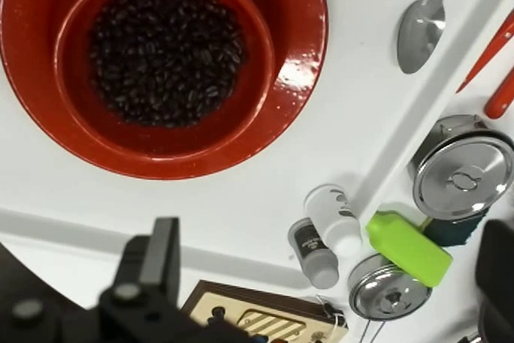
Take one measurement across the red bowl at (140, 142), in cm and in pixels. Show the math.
Real size ≈ 17.2 cm
Edge pixels: (54, 65), (273, 56)
Size in the image = √((273 − 54)² + (65 − 56)²) = 219 px
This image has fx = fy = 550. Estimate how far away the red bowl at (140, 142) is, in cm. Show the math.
Depth = focal length × real size / size in the image = 550 × 17.2 / 219 = 43.2 cm
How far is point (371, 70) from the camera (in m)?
0.510
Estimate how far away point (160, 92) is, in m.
0.469
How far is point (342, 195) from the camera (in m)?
0.586
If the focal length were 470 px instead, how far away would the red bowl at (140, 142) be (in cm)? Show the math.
Depth = focal length × real size / size in the image = 470 × 17.2 / 219 = 36.9 cm
